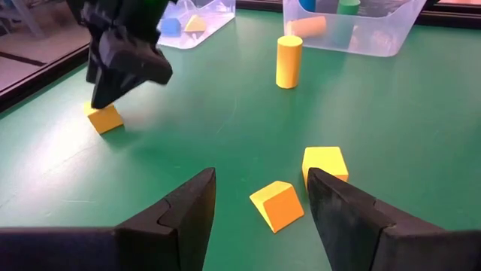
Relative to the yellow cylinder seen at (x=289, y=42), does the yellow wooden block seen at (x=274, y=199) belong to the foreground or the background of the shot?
the foreground

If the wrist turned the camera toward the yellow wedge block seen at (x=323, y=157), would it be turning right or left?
right

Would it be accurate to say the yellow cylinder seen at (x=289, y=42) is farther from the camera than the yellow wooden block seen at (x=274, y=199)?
yes

